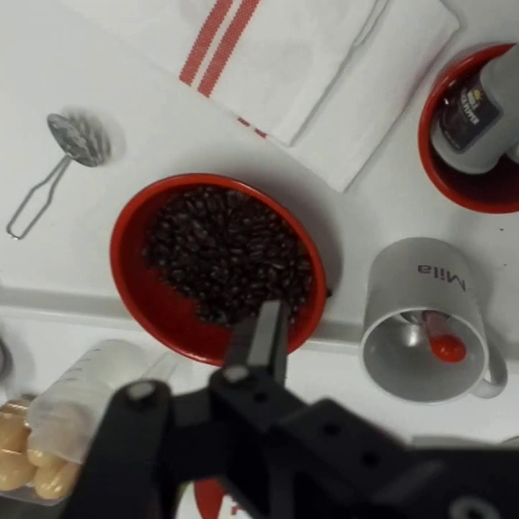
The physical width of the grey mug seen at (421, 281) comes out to 7.8 centimeters.
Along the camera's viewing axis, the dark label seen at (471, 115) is 26.6 centimeters out.
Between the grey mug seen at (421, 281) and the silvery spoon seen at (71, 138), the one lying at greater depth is the silvery spoon.
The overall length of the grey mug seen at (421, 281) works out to 11.9 centimeters.
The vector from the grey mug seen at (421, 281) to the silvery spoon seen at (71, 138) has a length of 28.4 centimeters.
